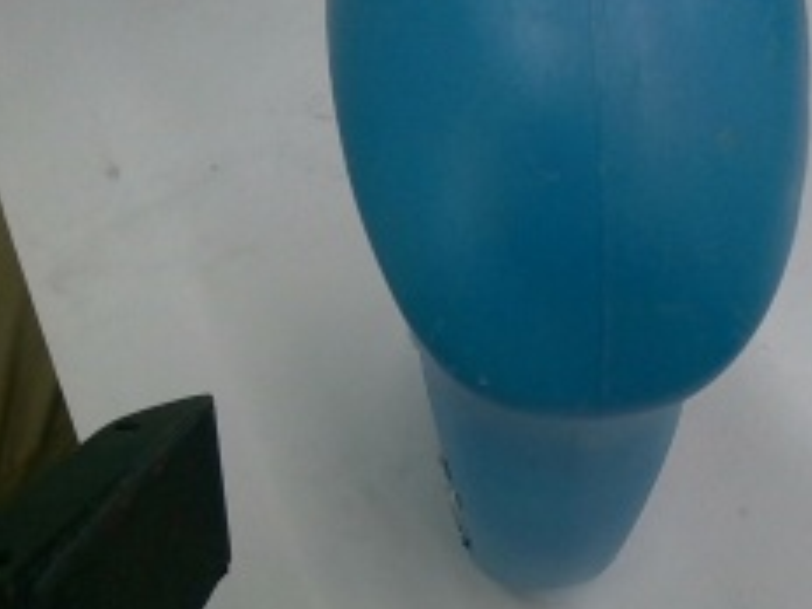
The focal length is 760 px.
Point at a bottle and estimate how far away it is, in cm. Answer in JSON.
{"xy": [572, 194], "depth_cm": 7.0}
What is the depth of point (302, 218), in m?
0.266
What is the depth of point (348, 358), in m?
0.245
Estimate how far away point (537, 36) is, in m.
0.067
